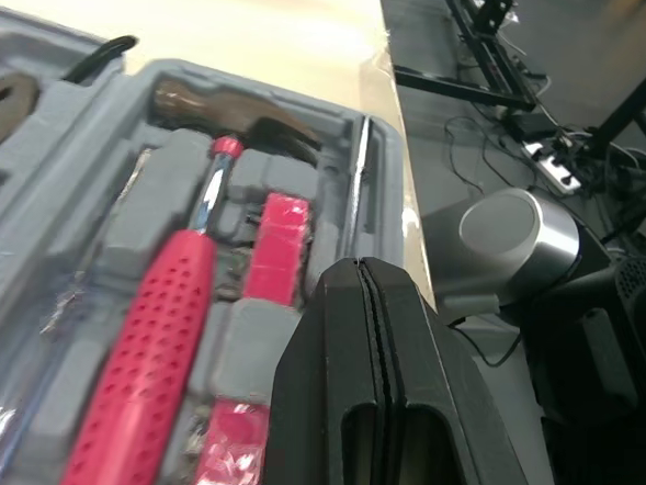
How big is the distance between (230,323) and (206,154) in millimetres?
73

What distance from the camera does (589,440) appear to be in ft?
0.750

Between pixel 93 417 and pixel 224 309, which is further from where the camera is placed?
pixel 224 309

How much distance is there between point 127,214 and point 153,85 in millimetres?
71

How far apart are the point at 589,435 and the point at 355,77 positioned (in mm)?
235

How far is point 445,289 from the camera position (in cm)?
33.1

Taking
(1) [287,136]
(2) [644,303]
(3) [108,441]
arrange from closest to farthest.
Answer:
(3) [108,441] → (1) [287,136] → (2) [644,303]

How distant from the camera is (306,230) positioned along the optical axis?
0.151 meters

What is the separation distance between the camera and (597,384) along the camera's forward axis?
225 mm

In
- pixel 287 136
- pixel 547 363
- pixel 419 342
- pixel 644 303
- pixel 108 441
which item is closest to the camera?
pixel 419 342

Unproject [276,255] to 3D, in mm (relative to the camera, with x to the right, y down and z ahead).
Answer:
(-15, 4, 141)

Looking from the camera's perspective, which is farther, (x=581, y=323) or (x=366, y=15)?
(x=366, y=15)

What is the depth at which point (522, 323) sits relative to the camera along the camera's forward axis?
1.051ft

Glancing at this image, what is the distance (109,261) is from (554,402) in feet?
0.842

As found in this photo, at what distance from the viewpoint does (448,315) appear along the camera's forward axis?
1.128 ft

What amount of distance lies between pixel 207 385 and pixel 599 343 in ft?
0.704

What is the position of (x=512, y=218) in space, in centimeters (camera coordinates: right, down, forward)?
(14.2, -1.8, 32.3)

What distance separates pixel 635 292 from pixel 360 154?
0.178 metres

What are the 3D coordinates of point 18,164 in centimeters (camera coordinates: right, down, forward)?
(-9.7, -2.5, 13.6)

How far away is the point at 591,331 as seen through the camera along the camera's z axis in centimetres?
23.8

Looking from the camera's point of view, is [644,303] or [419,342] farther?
[644,303]

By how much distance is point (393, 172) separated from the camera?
18.1 centimetres

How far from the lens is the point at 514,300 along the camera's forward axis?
1.055ft
